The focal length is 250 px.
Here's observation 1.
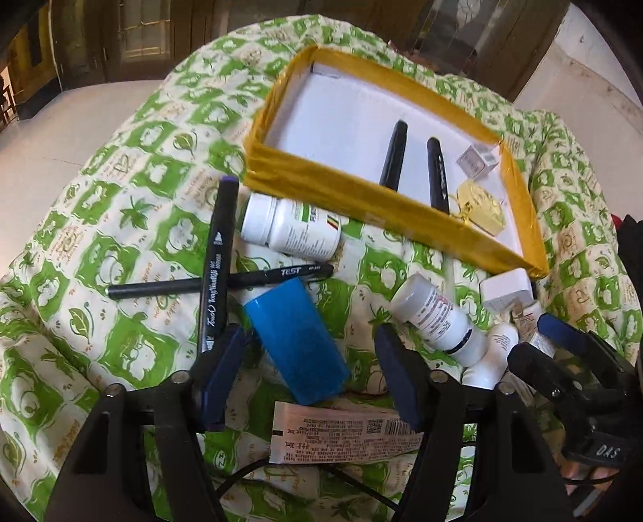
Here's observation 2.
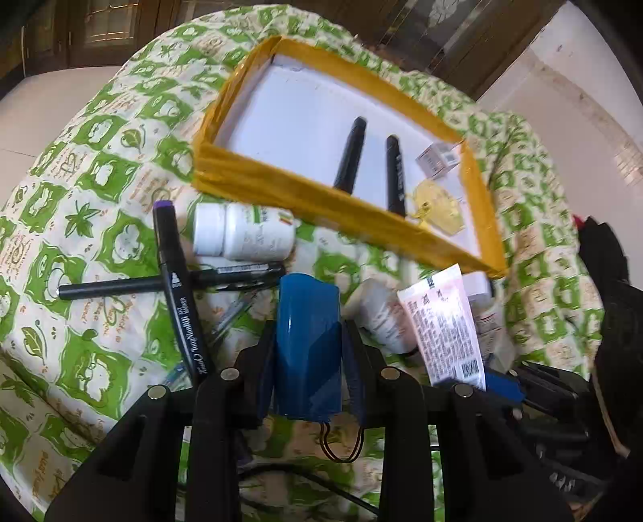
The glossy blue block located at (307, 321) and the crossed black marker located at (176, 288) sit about 6.4 cm from each other.
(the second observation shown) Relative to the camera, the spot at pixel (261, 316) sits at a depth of 14.0 cm.
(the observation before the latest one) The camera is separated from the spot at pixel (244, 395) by 11.6 cm.
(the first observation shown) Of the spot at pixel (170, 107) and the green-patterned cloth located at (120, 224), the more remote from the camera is the spot at pixel (170, 107).
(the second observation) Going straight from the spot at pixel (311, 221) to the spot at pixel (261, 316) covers 7.3 cm.
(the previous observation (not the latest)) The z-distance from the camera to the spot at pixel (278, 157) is 13.4 cm.
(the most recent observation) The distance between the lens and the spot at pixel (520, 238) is 22.8 cm.
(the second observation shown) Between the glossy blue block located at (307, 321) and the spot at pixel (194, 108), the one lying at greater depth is the spot at pixel (194, 108).
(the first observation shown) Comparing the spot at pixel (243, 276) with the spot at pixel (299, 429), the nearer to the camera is the spot at pixel (299, 429).
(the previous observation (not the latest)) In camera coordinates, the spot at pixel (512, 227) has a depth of 23.5 cm.
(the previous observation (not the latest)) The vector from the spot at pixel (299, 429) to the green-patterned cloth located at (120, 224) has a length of 16.9 cm.
